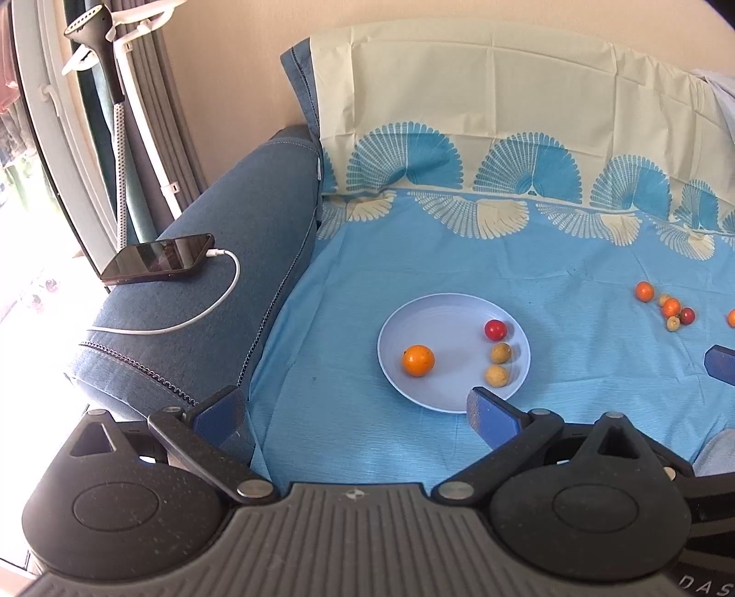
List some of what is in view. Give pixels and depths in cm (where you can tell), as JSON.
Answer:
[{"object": "white cable", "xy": [233, 284]}, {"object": "round pale-blue plastic plate", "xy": [400, 331], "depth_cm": 44.7}, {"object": "red cherry tomato", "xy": [495, 329], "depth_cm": 41.1}, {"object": "black smartphone", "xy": [159, 260], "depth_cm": 35.4}, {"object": "small orange citrus fruit", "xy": [418, 361], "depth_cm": 38.5}]

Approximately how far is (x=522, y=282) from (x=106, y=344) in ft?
1.867

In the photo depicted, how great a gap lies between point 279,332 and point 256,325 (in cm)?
4.6

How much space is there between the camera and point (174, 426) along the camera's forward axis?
3.22 inches

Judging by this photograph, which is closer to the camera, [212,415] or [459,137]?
[212,415]

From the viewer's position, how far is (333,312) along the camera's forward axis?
50.0 cm

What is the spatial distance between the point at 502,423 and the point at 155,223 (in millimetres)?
949

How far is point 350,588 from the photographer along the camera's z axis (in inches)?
1.45

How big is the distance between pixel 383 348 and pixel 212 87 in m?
0.896

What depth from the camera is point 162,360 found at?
0.920 ft

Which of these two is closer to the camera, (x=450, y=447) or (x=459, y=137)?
(x=450, y=447)

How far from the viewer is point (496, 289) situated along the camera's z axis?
501 millimetres

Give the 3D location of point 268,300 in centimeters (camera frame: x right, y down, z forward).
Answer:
(-12.6, -0.9, 47.1)

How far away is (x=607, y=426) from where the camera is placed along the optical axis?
76 mm

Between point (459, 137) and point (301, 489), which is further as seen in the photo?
point (459, 137)

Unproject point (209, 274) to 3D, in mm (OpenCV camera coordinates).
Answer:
(-168, -37, 359)

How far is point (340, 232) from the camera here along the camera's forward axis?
61.7 cm

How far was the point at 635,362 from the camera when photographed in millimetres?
359
